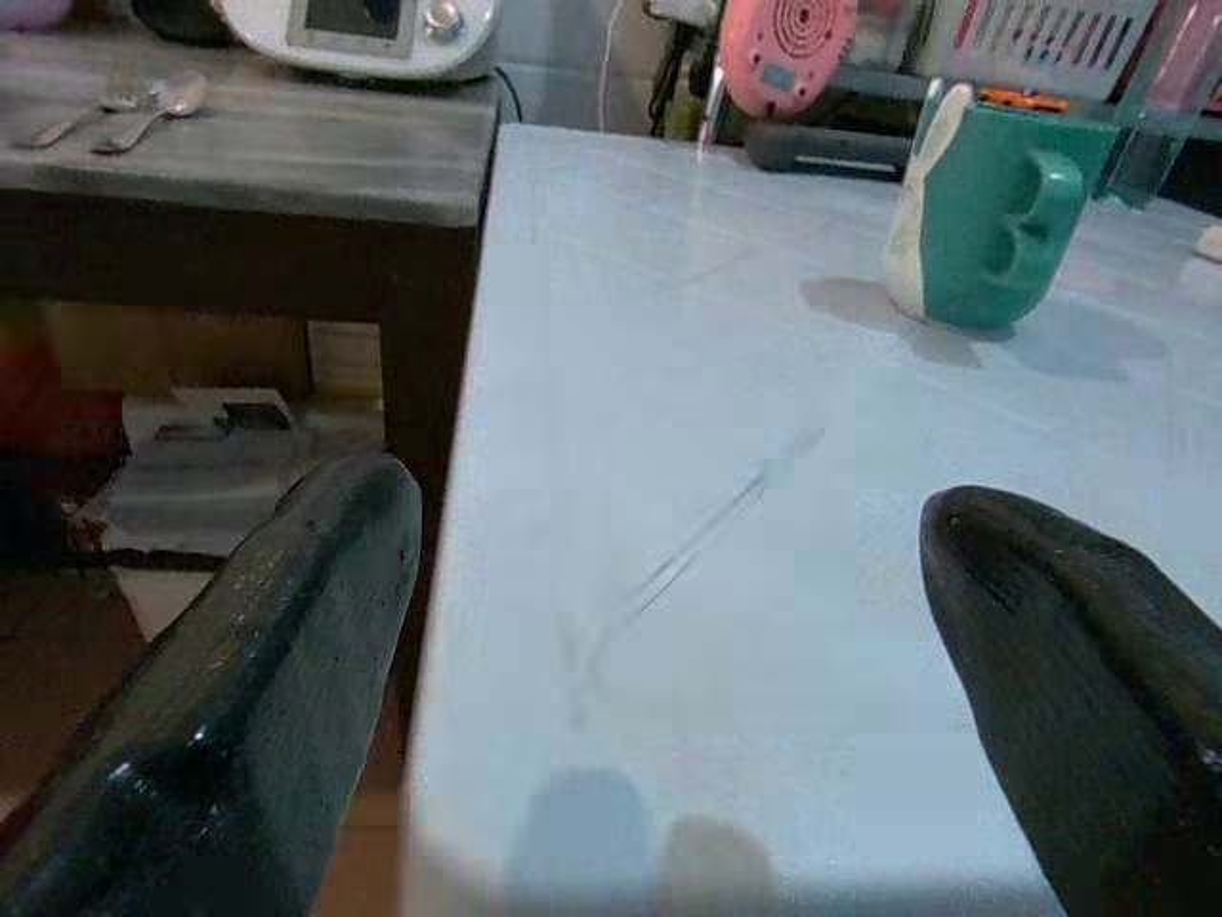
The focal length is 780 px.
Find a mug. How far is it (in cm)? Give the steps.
Position in the image: (984, 214)
Opposite edges: (909, 169), (1065, 245)
Apparent size = sqrt((1065 - 909)^2 + (245 - 169)^2) = 174 px
Real size ≈ 7.8 cm
Depth = focal length * real size / apparent size = 780 * 7.8 / 174 = 35.0 cm
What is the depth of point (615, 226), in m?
0.471
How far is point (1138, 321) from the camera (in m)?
0.434
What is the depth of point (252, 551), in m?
0.074
